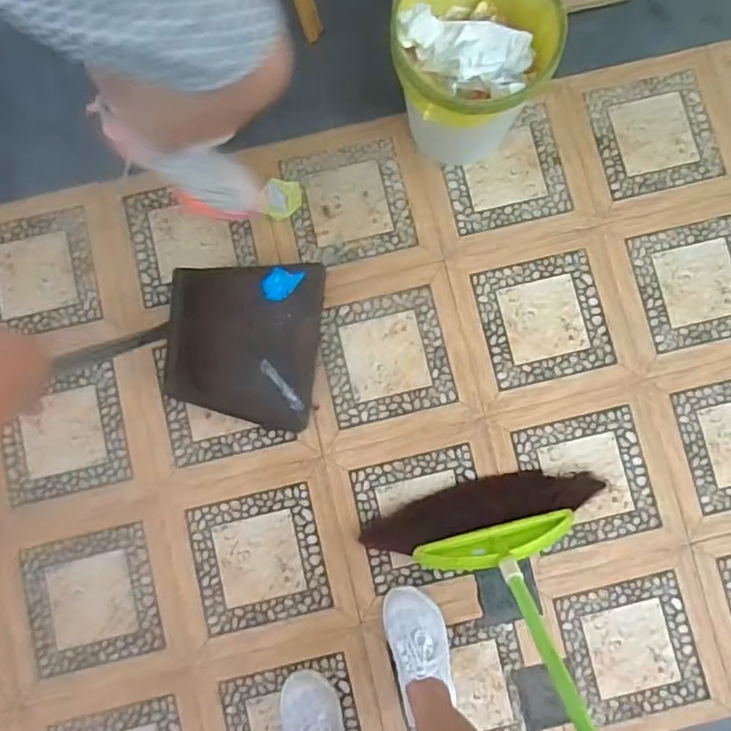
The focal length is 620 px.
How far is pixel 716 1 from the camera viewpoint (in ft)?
3.899

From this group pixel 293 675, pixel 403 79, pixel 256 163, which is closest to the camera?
pixel 403 79

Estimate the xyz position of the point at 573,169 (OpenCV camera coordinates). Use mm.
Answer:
(388, -364, 1142)

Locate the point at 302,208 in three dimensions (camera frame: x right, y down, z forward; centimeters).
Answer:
(-11.6, -29.1, 115.9)

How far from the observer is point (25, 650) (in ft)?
3.614

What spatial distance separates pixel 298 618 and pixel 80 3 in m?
0.931

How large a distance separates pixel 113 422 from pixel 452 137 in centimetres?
80.1

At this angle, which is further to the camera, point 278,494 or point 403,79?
point 278,494

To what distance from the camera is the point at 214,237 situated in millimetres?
1155

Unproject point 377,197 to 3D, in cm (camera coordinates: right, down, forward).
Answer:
(2.3, -30.9, 113.8)

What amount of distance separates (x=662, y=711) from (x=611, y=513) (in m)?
0.336

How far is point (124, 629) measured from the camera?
1079 millimetres

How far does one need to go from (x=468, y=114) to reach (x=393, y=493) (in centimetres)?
63.1

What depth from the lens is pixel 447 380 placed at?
1.108 metres

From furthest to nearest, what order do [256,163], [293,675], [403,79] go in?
[256,163]
[293,675]
[403,79]

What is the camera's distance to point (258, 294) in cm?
107.3

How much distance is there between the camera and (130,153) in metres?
1.128

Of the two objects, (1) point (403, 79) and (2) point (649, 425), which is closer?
(1) point (403, 79)

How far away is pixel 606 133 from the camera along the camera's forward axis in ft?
3.760

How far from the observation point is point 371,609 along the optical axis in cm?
106.5

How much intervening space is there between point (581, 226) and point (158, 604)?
1007 millimetres

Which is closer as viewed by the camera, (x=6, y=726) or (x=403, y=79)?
(x=403, y=79)

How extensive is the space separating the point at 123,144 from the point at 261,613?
0.865 metres
